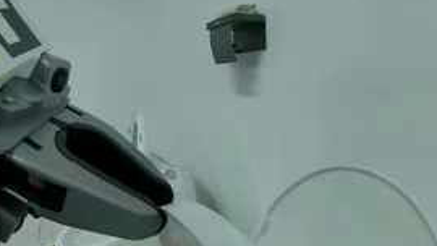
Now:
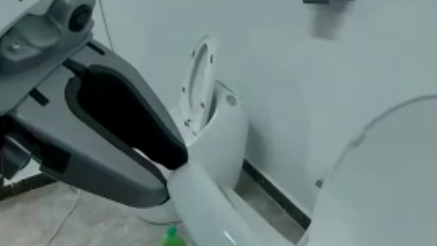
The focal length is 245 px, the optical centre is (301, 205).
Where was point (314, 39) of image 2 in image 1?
[238, 97]
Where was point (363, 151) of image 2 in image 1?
[271, 240]
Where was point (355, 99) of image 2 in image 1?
[288, 155]
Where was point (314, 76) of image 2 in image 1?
[246, 136]
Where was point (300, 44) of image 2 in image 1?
[227, 104]
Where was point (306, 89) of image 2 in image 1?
[242, 150]
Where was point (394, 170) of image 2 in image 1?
out of view
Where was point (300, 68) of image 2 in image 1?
[232, 129]
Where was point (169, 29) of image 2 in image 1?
[111, 105]
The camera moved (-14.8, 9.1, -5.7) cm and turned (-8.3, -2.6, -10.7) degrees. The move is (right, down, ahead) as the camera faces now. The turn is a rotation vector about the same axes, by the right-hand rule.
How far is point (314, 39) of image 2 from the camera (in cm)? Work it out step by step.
Same point in image 1: (238, 97)
Lens distortion: too large to triangulate
Depth by eye ~ 80.8 cm
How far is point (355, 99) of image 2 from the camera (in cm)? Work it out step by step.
Same point in image 1: (288, 155)
Lens distortion: too large to triangulate
Depth by eye ~ 77.4 cm
